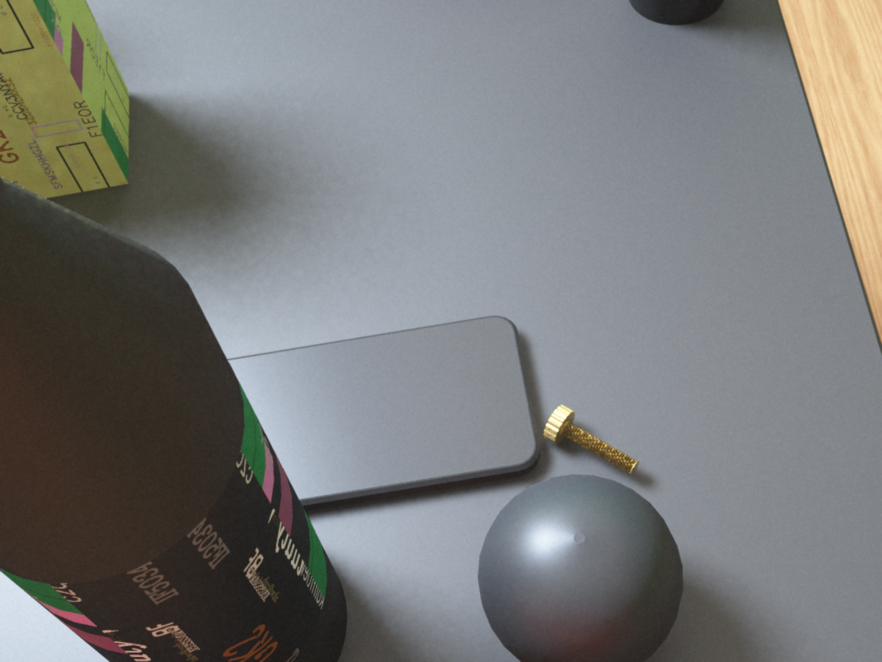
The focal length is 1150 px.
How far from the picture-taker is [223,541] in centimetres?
28.9

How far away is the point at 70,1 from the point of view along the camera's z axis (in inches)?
19.36

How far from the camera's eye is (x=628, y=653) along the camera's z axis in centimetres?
35.4

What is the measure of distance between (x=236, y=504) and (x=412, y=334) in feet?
0.612

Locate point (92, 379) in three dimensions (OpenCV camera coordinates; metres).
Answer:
(-0.070, 0.010, 0.231)

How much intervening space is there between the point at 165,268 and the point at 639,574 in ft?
0.572

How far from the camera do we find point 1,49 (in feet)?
1.506

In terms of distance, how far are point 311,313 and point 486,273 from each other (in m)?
0.076

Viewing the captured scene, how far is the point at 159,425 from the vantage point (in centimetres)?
24.5

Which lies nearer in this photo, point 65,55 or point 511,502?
point 511,502

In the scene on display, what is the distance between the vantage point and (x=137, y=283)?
0.803 ft

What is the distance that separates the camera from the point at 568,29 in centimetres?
55.9

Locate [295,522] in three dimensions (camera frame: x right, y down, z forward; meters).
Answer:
(-0.043, 0.056, 0.339)

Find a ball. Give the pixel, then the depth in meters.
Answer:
[580, 573], 0.347 meters

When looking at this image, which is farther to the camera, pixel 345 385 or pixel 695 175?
pixel 695 175

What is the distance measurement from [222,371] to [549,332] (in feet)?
0.716

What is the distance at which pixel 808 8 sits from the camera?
158.1 cm

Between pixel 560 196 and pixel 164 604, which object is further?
pixel 560 196
